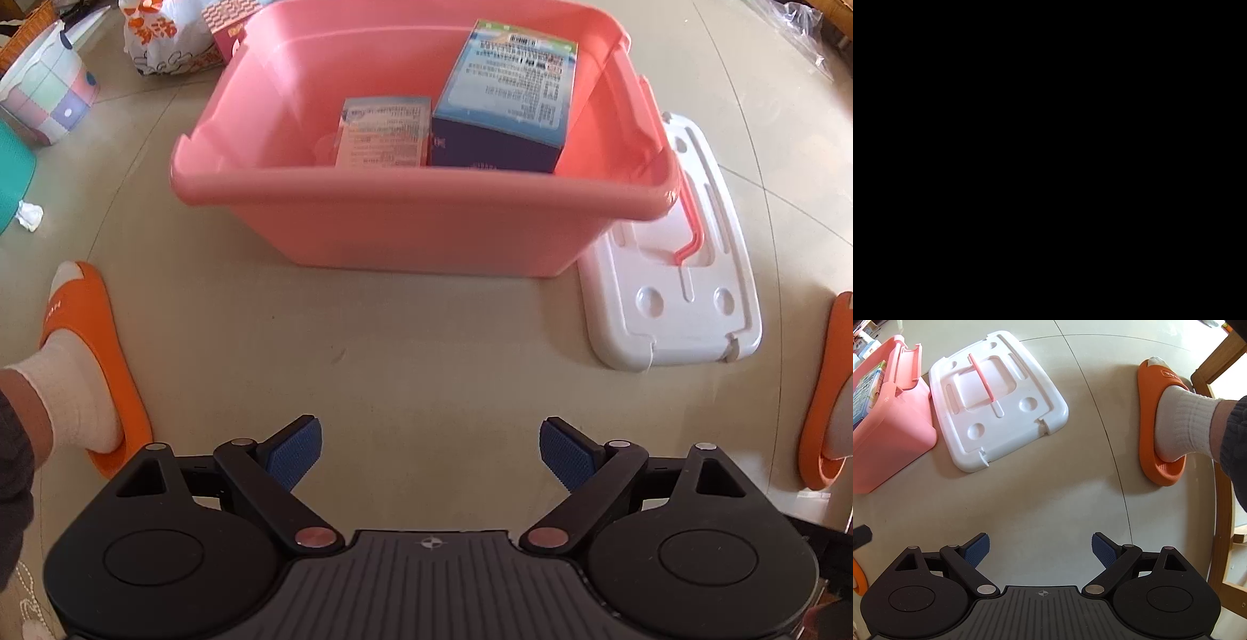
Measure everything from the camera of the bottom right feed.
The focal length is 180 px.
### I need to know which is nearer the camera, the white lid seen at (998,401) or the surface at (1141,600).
The surface at (1141,600)

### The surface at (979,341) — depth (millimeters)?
273 mm

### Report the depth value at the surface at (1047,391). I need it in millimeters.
250 mm

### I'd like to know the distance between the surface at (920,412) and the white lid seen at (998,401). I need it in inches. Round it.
5 in

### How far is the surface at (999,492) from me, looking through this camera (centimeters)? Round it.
26 cm

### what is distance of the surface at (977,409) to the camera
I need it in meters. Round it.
0.26 m

